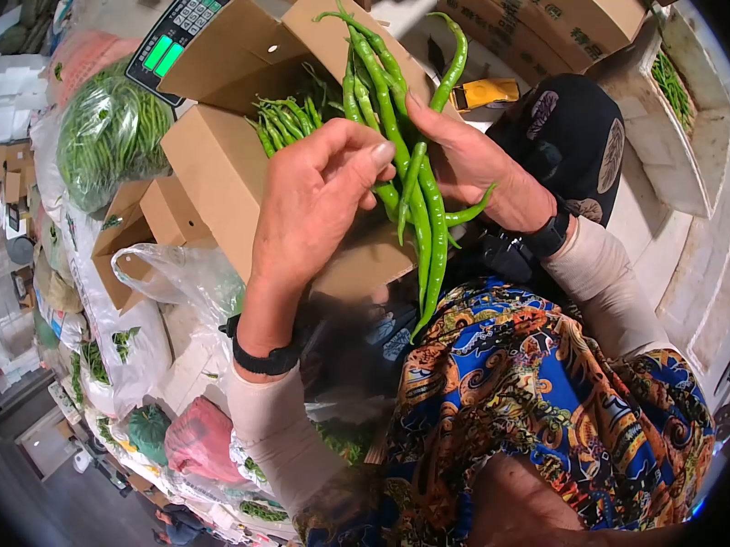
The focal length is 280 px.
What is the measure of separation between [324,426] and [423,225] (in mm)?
813

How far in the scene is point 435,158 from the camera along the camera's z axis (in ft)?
0.758

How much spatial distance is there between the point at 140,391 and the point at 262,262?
1137 millimetres

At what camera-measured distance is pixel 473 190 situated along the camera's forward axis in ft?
0.741

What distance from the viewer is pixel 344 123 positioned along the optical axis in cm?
16.7

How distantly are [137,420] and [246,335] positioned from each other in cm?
191.8

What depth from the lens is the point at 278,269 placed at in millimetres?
167

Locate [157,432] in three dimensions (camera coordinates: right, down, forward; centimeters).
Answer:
(-126.3, 102.5, 117.3)

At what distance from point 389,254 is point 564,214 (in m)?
0.193

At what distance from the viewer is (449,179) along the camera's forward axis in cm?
23.3

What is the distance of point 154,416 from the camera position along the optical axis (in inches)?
47.54

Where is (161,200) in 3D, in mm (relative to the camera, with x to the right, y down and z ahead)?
(-466, -162, 503)

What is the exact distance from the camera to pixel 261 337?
191mm

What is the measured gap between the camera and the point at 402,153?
204mm

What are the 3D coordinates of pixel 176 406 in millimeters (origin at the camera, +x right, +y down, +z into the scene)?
(-1081, 801, 1231)

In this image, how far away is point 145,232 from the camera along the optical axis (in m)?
0.576

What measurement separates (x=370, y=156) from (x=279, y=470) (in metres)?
0.290
